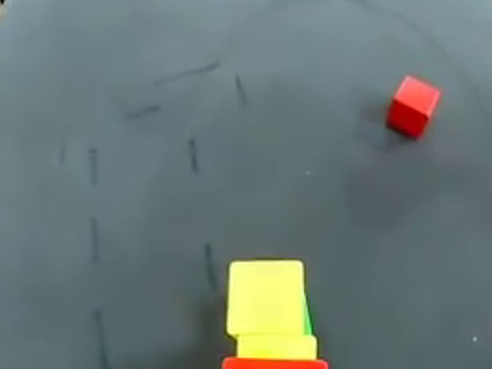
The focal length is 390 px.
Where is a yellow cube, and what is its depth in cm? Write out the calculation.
Location: (264, 303)
Edges: (229, 298), (303, 298)
Span in the image = 303 − 229 = 74 px
Actual span ≈ 2.9 cm
Distance = focal length × actual span / span in the image = 390 × 2.9 / 74 = 15.3 cm
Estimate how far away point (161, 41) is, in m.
0.342
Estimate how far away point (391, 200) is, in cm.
26.5
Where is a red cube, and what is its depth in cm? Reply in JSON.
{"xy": [415, 100], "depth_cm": 26.0}
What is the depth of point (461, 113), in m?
0.292
